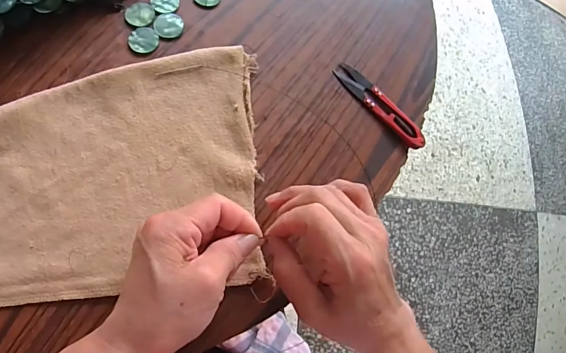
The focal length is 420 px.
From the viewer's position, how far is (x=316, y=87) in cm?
36.0

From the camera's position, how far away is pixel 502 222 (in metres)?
1.31

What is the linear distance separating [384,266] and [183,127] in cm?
17.8

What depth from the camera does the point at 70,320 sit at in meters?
0.26

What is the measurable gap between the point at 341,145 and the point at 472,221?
3.584ft

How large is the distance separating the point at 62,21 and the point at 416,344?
1.230 feet

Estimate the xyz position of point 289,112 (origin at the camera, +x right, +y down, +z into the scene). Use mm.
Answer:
(7, -53, 345)

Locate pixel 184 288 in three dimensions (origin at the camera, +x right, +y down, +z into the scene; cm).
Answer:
(-5.1, 5.9, 20.9)

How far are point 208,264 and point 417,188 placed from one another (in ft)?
3.58

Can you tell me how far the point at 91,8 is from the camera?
1.016 feet

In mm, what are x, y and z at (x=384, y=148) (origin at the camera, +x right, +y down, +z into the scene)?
(93, -26, 372)

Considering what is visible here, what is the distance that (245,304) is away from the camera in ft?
0.98

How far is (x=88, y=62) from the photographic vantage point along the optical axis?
303 mm

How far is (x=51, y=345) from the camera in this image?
0.25m

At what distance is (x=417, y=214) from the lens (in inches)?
47.50

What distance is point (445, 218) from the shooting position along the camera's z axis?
1235 millimetres

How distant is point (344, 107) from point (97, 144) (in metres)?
0.21
